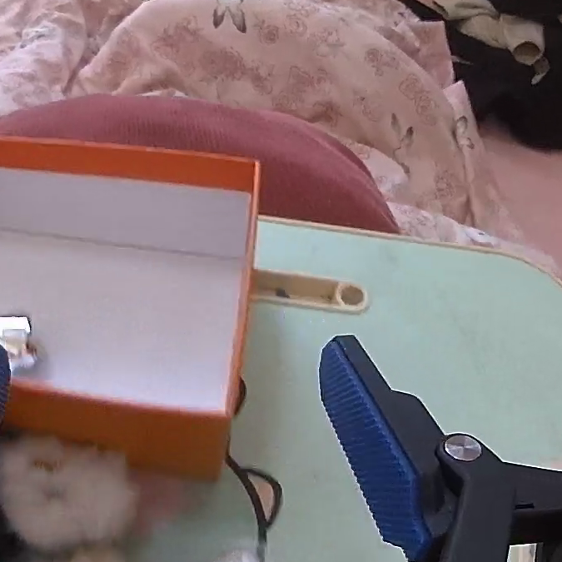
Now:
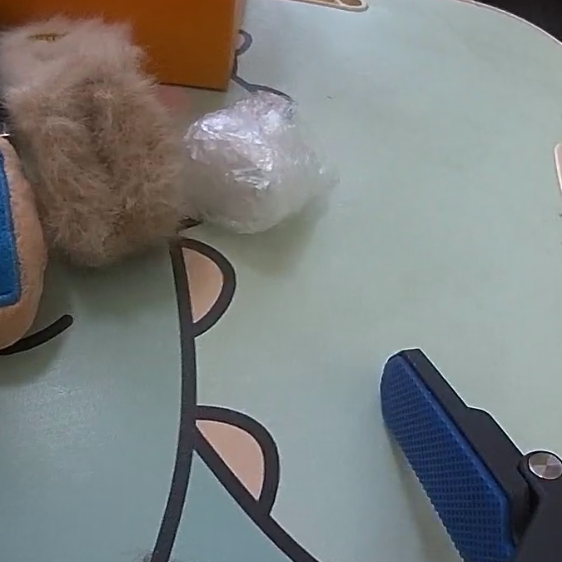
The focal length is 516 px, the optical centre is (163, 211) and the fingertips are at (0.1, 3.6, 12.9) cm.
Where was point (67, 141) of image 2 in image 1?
out of view
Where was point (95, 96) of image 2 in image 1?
out of view
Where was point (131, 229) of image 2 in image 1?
out of view
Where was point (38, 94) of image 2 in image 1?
out of view
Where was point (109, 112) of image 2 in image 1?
out of view
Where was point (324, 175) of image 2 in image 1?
out of view
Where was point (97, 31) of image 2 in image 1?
[93, 467]
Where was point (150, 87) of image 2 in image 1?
out of view
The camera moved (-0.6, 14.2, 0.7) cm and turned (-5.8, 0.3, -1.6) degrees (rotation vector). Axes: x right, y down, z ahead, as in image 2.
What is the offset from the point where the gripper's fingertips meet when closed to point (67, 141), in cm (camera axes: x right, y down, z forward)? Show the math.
In image 1: out of view, so can't triangulate
Estimated depth ≈ 12.3 cm
Right of the camera = (x − centre x) × depth ÷ focal length = (67 − 163) × 12.3 ÷ 516 = -2.3 cm
Down from the camera = (y − centre y) × depth ÷ focal length = (141 − 211) × 12.3 ÷ 516 = -1.7 cm
Offset = (right, down, depth) − fingertips = (-2.3, -1.7, 12.3) − (0.1, 3.6, 12.9) = (-2.4, -5.3, -0.6) cm
Would the fingertips close on that exact spot? no
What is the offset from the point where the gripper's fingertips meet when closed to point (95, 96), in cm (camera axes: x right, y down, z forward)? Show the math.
In image 1: out of view, so can't triangulate
Estimated depth ≈ 12.9 cm
Right of the camera = (x − centre x) × depth ÷ focal length = (95 − 163) × 12.9 ÷ 516 = -1.7 cm
Down from the camera = (y − centre y) × depth ÷ focal length = (96 − 211) × 12.9 ÷ 516 = -2.9 cm
Offset = (right, down, depth) − fingertips = (-1.7, -2.9, 12.9) − (0.1, 3.6, 12.9) = (-1.8, -6.5, 0.0) cm
Would the fingertips close on that exact spot? no
